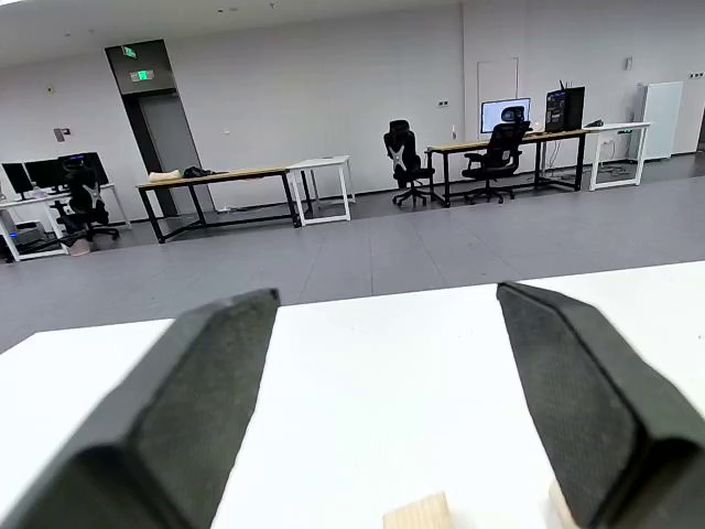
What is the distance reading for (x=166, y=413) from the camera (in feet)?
0.181

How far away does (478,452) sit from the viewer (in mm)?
260

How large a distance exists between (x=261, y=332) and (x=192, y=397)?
0.092 ft

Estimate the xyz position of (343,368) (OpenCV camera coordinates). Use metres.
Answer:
(-0.027, 0.097, 0.372)

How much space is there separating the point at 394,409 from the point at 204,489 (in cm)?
26.8

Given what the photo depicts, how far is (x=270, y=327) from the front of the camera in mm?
93

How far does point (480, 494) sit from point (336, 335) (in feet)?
0.800

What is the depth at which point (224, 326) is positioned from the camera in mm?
71

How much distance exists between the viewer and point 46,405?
0.387 m

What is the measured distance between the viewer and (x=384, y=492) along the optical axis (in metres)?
0.239

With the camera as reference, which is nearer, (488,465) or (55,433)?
(488,465)

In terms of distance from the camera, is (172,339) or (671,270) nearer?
(172,339)

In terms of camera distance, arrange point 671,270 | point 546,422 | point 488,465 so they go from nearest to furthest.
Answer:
point 546,422
point 488,465
point 671,270

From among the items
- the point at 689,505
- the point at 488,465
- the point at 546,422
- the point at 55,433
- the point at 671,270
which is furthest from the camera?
the point at 671,270

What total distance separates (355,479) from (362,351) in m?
0.160

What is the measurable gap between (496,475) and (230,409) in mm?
237

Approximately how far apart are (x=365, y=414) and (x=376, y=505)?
3.40 inches

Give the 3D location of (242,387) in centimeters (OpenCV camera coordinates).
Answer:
(-2.9, 2.5, 7.8)

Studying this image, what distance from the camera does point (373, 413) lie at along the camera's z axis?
31.1 centimetres

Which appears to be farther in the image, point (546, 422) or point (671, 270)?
point (671, 270)

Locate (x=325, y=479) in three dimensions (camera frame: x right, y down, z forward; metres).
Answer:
(-0.031, 0.150, 0.253)

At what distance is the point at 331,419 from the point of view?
0.309m

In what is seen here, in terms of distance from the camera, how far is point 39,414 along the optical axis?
37.2cm
